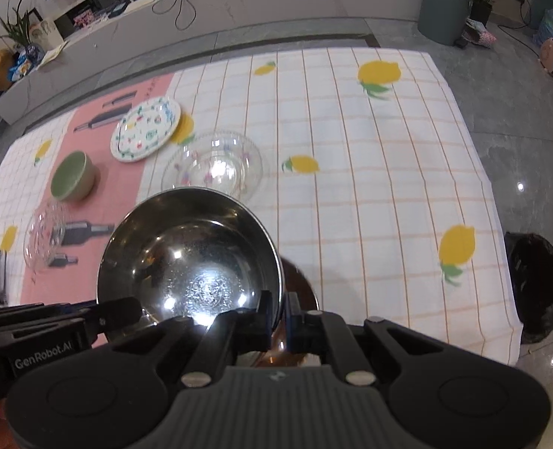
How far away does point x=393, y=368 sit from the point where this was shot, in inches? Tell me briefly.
Relative to the camera, point x=393, y=368 sits at a depth of 2.4 in.
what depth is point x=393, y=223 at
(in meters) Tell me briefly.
From the viewpoint of this photo, point x=393, y=223 is 0.328 m away.
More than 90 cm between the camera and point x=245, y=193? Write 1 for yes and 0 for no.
0
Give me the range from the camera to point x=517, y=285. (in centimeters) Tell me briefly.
Measured from the camera, point x=517, y=285 is 47.5 cm away.
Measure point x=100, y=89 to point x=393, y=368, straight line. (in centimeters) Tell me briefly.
As the crow flies, point x=100, y=89 to point x=393, y=368 is 180.7 cm.
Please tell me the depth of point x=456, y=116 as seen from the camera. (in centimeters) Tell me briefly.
The camera sees point x=456, y=116 at a depth of 37.7 cm.
